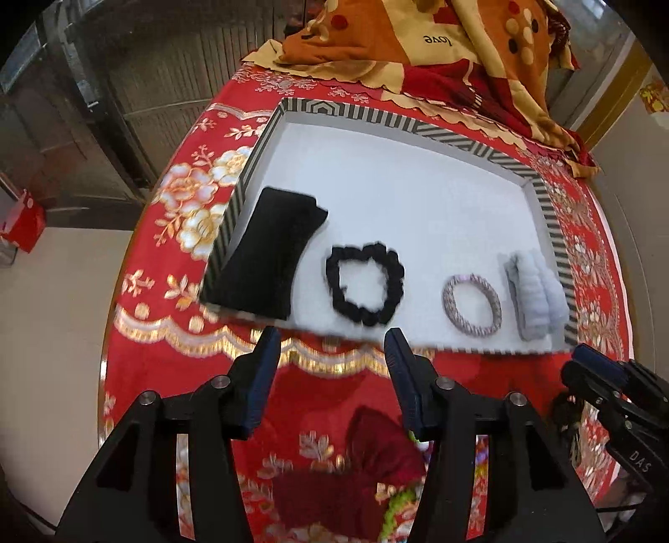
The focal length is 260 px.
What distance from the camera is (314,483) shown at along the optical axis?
0.428 ft

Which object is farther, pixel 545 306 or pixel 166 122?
pixel 166 122

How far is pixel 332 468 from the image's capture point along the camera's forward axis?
0.145 meters

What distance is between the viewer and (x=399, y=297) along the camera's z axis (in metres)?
0.184

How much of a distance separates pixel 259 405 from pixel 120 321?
0.159 m

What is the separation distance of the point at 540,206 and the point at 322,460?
1.162 feet

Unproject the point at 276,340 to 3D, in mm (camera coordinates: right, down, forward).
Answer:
(-25, 31, 112)

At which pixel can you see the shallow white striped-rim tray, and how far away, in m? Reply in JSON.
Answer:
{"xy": [418, 138], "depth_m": 0.249}

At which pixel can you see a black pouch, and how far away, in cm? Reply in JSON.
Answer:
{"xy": [268, 251], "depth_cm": 15.9}

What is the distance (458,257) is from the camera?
21.3cm

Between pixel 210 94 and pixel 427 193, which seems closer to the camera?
pixel 427 193

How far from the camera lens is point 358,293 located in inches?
7.54

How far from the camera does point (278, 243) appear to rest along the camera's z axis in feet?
0.540

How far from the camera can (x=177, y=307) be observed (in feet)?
0.570

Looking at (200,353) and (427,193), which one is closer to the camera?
(200,353)

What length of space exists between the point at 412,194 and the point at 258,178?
0.473ft

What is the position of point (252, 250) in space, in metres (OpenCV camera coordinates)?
(-0.049, -0.014, 0.155)

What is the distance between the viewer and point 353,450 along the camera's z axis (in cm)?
14.3

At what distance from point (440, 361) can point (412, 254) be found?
9.1cm
